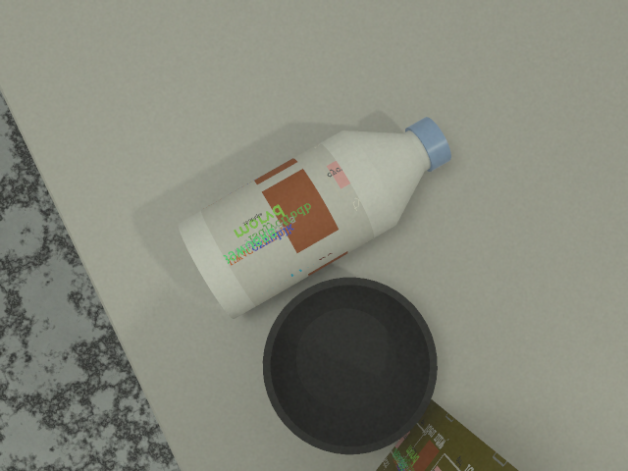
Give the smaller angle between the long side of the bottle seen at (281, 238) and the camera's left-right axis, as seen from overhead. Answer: Approximately 30 deg.
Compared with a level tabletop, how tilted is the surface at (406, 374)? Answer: Approximately 51 deg.
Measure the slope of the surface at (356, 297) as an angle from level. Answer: Approximately 53 deg.
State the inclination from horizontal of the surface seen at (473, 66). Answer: Approximately 0 deg.
